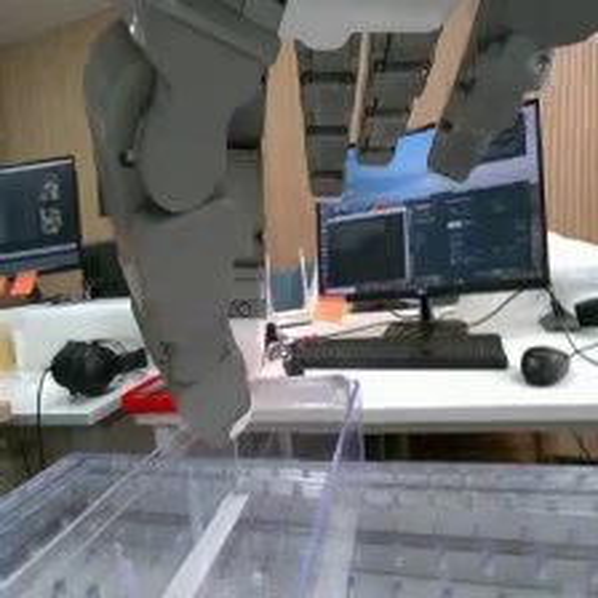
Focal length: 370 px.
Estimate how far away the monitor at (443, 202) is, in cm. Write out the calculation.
Physical size ≈ 53.3 cm
Edge pixels: (317, 213), (543, 194)
Size in the image = √((543 − 317)² + (213 − 194)²) = 227 px
Distance = focal length × physical size / size in the image = 370 × 53.3 / 227 = 86.9 cm
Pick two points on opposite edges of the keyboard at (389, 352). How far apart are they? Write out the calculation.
Physical size ≈ 44.1 cm
Edge pixels: (292, 352), (503, 352)
Size in the image = 503 − 292 = 211 px
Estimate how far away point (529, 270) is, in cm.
80.7
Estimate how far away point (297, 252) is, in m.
2.818
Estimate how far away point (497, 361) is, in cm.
65.9
